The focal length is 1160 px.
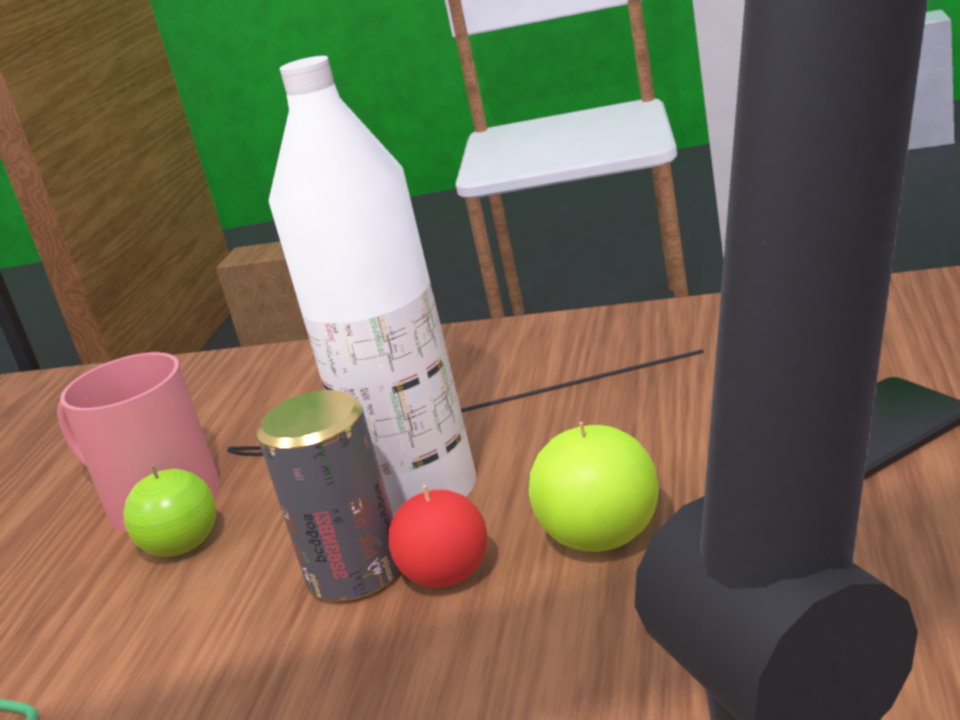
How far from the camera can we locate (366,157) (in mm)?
714

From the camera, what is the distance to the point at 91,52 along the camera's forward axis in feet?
8.743

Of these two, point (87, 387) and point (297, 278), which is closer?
point (297, 278)

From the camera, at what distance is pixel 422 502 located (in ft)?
2.339

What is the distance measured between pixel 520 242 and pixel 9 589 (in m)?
2.532

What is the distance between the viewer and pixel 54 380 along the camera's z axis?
1.173m

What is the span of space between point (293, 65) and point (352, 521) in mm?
281

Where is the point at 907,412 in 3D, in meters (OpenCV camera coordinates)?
(0.289, 0.036, 0.784)

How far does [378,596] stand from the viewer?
0.732 metres

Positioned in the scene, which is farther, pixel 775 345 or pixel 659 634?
pixel 659 634

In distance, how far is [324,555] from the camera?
2.343 feet

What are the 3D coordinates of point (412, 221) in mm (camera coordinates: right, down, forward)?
(-44, -89, 747)

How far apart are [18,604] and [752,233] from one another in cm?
65.6

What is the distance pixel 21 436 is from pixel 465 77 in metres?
1.707

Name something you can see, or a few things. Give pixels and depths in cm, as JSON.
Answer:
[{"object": "mug", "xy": [134, 427], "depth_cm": 82.8}]

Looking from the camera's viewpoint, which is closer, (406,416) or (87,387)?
(406,416)

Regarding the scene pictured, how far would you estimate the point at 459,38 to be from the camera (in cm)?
253.4

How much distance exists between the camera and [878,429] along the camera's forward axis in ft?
2.534
